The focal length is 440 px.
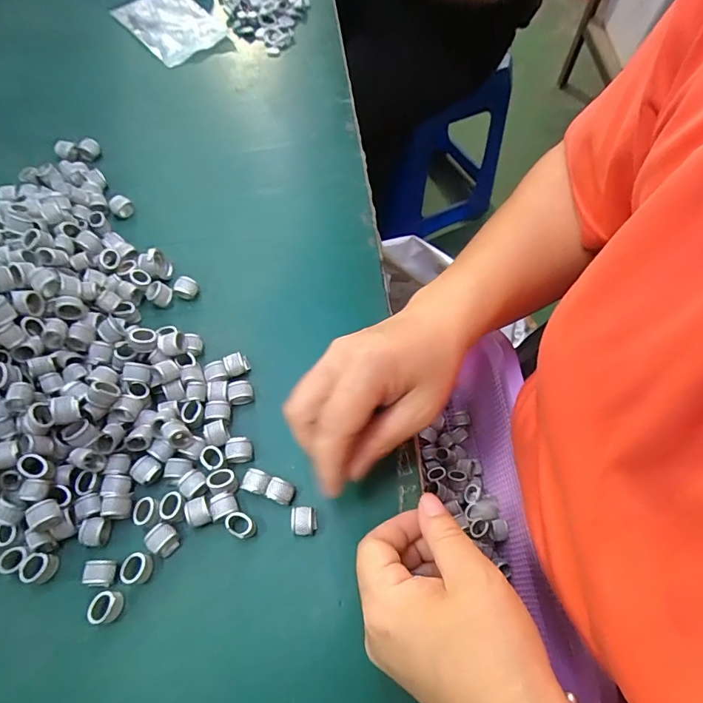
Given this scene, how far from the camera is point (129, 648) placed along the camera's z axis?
23.0 cm

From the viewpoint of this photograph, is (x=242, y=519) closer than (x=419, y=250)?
Yes

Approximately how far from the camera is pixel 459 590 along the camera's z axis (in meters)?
0.179

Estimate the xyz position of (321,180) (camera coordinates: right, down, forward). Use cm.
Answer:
(-2.6, -14.7, 41.1)

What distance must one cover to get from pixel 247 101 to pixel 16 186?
0.218 metres

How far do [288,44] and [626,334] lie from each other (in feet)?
1.553

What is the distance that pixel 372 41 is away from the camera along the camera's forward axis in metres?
0.776

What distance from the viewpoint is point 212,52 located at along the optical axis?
0.489m

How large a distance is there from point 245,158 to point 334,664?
0.407 meters

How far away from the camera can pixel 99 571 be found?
0.792 ft

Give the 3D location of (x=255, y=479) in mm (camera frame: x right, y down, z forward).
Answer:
(-59, 80, 266)

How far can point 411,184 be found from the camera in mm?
1137

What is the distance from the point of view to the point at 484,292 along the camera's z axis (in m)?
0.274

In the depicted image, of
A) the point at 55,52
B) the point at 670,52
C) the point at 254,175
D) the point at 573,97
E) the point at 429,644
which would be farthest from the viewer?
the point at 573,97

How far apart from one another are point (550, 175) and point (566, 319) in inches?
4.92

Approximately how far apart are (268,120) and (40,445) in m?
0.348

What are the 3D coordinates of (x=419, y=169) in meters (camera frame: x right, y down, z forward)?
(0.166, -0.426, 1.111)

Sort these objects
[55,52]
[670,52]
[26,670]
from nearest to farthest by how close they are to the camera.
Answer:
[670,52], [26,670], [55,52]

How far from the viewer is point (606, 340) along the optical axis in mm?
206

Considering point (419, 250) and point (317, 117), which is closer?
point (317, 117)

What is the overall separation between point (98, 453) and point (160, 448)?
36 mm

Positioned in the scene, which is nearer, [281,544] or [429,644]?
[429,644]

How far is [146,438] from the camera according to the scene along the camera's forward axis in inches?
10.91
